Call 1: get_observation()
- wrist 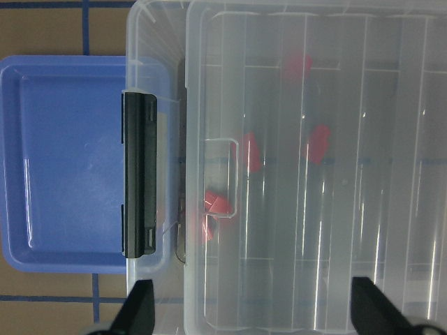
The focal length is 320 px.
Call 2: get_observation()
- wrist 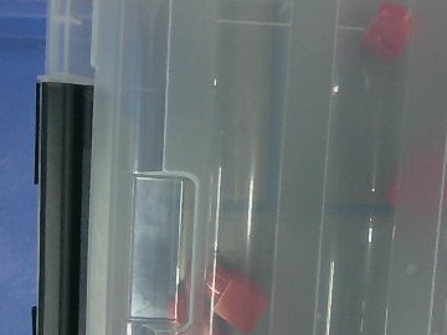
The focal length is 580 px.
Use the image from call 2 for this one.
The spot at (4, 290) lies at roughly 48.5cm from the camera.
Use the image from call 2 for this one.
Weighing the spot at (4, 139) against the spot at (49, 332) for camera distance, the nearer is the spot at (49, 332).
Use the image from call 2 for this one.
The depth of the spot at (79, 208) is 29.9cm.
